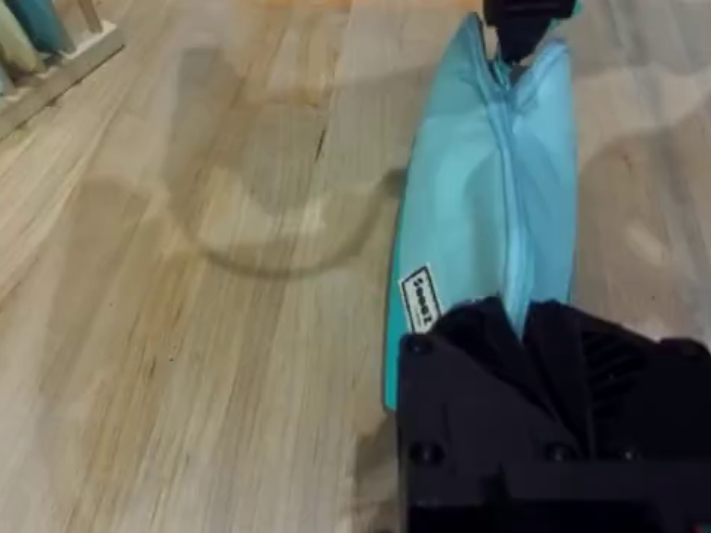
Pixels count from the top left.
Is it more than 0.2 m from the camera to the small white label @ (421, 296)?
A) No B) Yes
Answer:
B
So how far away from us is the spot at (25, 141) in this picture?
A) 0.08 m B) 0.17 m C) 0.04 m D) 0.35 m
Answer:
D
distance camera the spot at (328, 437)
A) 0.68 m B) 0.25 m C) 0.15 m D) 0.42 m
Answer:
B
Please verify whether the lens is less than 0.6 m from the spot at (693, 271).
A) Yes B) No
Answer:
A
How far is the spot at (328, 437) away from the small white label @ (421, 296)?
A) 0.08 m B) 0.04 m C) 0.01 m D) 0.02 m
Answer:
A
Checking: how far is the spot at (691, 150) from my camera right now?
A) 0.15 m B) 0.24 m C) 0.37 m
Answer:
C
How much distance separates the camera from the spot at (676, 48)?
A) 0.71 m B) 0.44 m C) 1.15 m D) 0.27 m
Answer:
B
